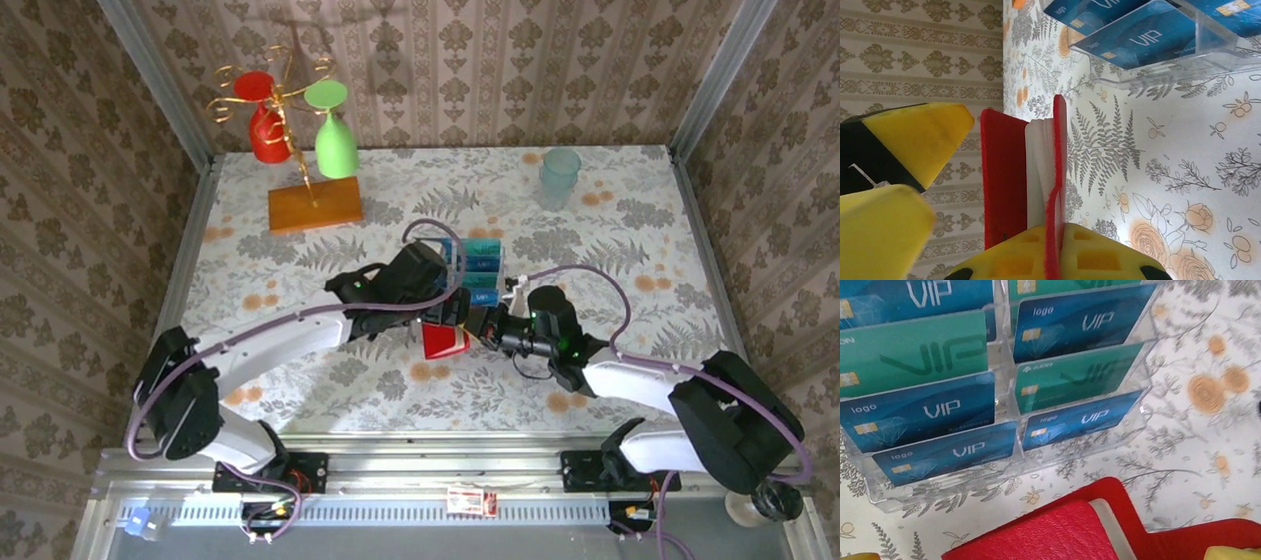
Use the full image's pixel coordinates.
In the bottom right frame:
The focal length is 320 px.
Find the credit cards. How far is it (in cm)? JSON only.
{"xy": [918, 409], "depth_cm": 17.9}
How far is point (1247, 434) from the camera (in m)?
0.299
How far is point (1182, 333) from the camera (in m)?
0.305
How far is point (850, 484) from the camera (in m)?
0.217
